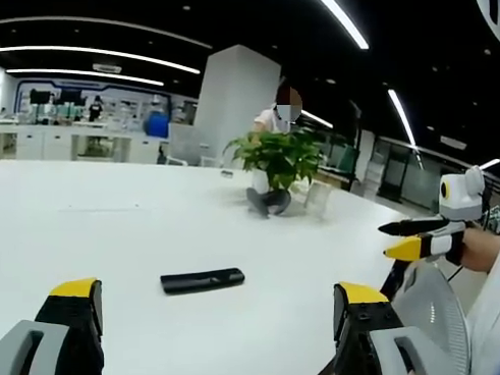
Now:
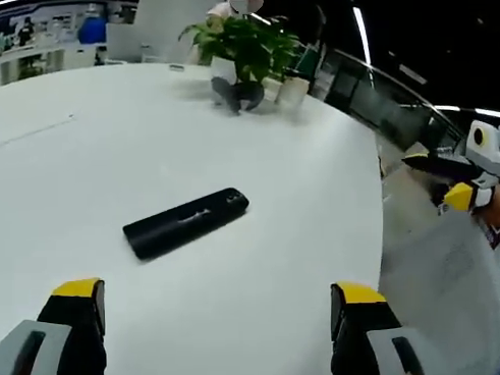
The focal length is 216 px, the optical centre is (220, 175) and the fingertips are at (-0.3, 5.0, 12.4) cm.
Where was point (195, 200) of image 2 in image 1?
[210, 271]
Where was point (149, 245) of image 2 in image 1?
[173, 288]
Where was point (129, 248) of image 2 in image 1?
[162, 289]
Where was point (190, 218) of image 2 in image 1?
[204, 280]
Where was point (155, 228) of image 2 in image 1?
[180, 281]
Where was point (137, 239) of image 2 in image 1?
[168, 285]
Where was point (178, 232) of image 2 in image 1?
[193, 286]
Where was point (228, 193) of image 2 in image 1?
[233, 271]
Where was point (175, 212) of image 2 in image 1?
[196, 275]
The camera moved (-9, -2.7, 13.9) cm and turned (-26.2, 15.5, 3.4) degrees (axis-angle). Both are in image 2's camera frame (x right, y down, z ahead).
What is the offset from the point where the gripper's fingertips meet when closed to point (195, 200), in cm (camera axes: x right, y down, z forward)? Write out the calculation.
Same point in image 1: (210, 271)
Lens distortion: small
Without the rotation = (210, 271) rotated by (26.2, -15.5, -3.4) degrees = (155, 170)
Parallax in x = 155 − 195 = -40 px
Pixels from centre = 155 − 220 = -65 px
Depth = (focal length × move right − pixels from centre × move ahead) / parallax = (216 × (-9) − (-65) × 13.9) / (-40) = (-1944 − (-903.5)) / (-40) = -1040.5 / (-40) = 26.0 cm
Right of the camera = (x − centre x) × depth / focal length = (195 − 220) × 26.0 / 216 = -3.0 cm
Down from the camera = (y − centre y) × depth / focal length = (200 − 175) × 26.0 / 216 = 3.0 cm
From the fingertips = (right, down, depth) − fingertips = (-3.0, 3.0, 26.0) − (-0.3, 5.0, 12.4) = (-2.7, -2.0, 13.6) cm
If I closed now, would that point be between the fingertips? no
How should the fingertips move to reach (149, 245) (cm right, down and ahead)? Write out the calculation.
Same point in image 1: (173, 288)
Lens distortion: too large to triangulate
Depth by eye ≈ 19.4 cm
Right of the camera ≈ -6.9 cm
Down from the camera ≈ 6.7 cm
From the fingertips = (right, down, depth) − fingertips = (-6.9, 6.7, 19.4) − (-0.3, 5.0, 12.4) = (-6.6, 1.7, 7.0) cm
If I closed now, would that point be between the fingertips? no
